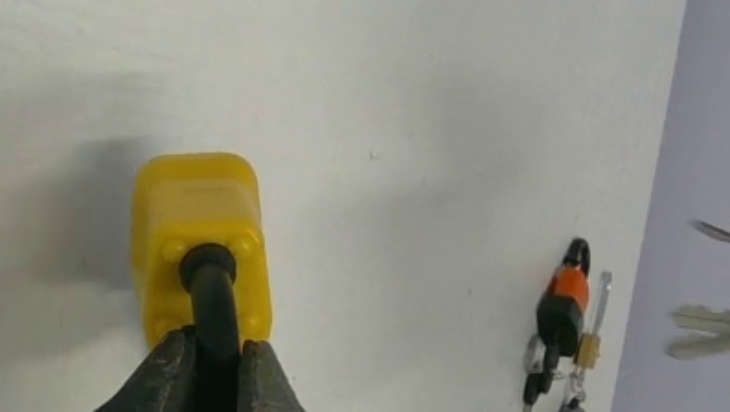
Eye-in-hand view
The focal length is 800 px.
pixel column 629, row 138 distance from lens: 0.663 meters.
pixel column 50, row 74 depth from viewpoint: 0.176 meters.
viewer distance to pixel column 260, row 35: 0.241 meters.
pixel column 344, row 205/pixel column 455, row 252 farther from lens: Pixel column 455, row 252.
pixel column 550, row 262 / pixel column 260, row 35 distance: 0.346 meters.
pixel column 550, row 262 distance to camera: 0.540 meters.
